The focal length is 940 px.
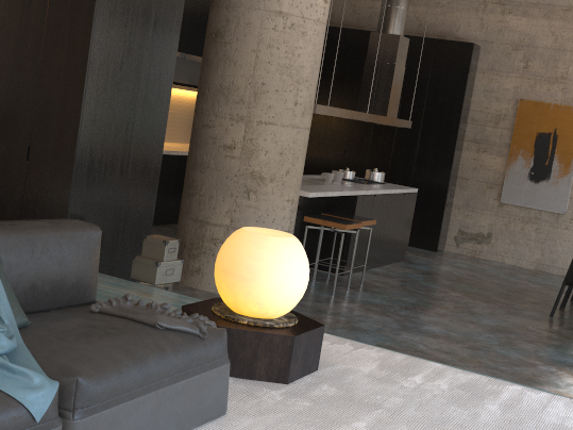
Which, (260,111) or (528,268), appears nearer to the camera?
(260,111)

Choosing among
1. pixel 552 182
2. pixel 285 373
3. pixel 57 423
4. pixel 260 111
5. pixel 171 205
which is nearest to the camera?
pixel 57 423

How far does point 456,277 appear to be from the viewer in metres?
11.5

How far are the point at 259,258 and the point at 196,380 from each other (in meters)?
0.97

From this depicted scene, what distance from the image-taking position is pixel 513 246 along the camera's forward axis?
1356 cm

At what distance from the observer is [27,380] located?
274 centimetres

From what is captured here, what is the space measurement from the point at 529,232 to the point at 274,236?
968 centimetres

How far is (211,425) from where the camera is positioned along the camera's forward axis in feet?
12.0

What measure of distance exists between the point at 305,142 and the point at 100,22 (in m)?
3.08

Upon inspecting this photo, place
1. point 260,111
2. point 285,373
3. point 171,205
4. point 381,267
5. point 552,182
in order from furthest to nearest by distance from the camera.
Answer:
point 552,182 → point 171,205 → point 381,267 → point 260,111 → point 285,373

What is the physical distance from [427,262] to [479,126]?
8.13ft

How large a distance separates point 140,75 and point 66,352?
3624 mm

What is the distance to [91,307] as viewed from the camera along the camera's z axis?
357 centimetres

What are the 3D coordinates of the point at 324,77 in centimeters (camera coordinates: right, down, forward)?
(58, -208, 1426)

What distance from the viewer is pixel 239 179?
27.1ft

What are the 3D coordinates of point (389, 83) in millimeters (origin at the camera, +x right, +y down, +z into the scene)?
(1247, -1588, 11401)

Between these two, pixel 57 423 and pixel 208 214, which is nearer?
pixel 57 423

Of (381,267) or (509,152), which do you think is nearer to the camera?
(381,267)

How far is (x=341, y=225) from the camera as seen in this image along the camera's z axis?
9.07m

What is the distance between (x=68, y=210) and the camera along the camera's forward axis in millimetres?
5922

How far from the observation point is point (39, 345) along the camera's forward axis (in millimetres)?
3032

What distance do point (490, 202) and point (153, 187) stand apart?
795 centimetres

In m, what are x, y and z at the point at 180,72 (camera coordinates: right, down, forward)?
(-1.53, -2.04, 13.54)
